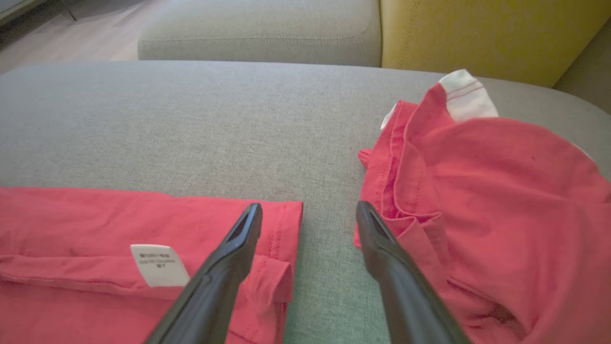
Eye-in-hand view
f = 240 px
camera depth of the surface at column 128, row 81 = 32.2 centimetres
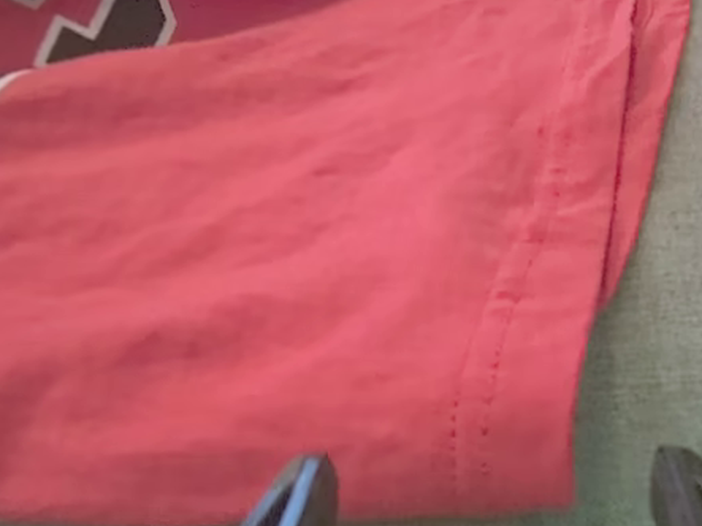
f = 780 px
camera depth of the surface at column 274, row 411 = 13.3 centimetres
